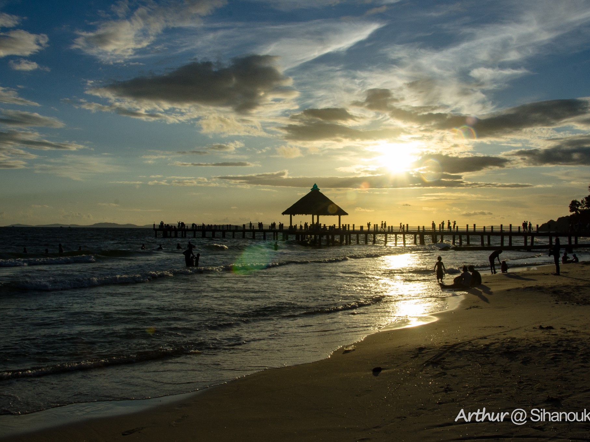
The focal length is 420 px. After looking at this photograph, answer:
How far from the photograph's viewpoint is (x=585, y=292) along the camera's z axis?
11.4 m

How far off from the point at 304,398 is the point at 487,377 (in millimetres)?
2104

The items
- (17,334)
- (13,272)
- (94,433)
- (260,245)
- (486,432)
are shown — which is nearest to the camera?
(486,432)

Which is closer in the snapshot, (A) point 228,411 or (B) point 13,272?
(A) point 228,411

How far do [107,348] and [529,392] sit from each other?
661 centimetres

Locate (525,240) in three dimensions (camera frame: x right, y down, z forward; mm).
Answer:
(26218, 2271, 47708)

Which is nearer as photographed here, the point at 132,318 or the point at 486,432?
the point at 486,432

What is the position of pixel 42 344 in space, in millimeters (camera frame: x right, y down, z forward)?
(-4586, 2256, 7782)

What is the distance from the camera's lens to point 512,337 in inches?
254

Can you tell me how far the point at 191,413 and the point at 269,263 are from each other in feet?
72.1

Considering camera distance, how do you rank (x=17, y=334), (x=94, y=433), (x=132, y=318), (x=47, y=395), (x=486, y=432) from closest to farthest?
1. (x=486, y=432)
2. (x=94, y=433)
3. (x=47, y=395)
4. (x=17, y=334)
5. (x=132, y=318)

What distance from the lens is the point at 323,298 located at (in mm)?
13063

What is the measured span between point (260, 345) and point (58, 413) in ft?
11.6

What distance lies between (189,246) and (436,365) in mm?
19747

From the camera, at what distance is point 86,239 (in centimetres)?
7123

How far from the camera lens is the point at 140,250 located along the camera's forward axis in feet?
125

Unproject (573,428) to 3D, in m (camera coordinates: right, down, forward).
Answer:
(2.26, 1.68, 3.39)

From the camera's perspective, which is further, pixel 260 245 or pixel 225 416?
pixel 260 245

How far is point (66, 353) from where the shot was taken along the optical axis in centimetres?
721

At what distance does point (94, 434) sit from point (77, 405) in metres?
0.96

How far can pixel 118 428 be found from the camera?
4.30 m

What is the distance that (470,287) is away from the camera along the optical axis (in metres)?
15.1

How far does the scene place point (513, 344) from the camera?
19.7ft
